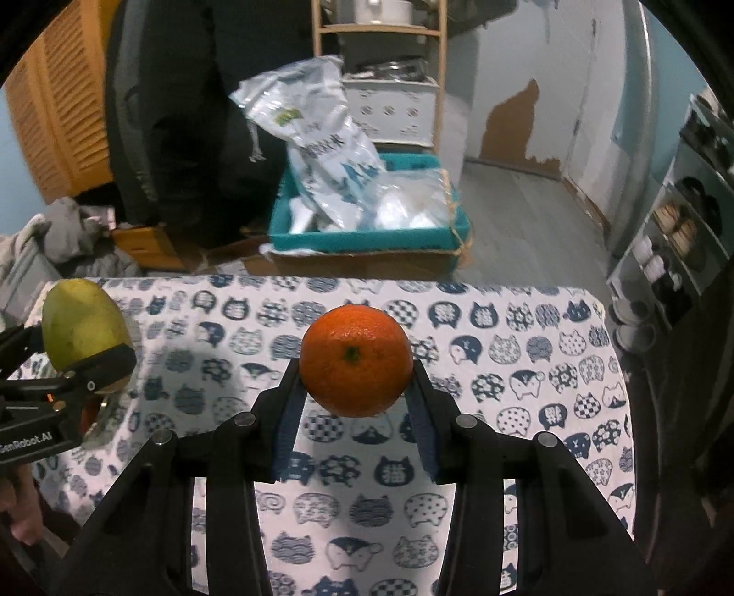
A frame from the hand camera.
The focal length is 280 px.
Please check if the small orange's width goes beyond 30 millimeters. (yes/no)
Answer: Yes
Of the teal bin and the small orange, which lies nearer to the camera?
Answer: The small orange
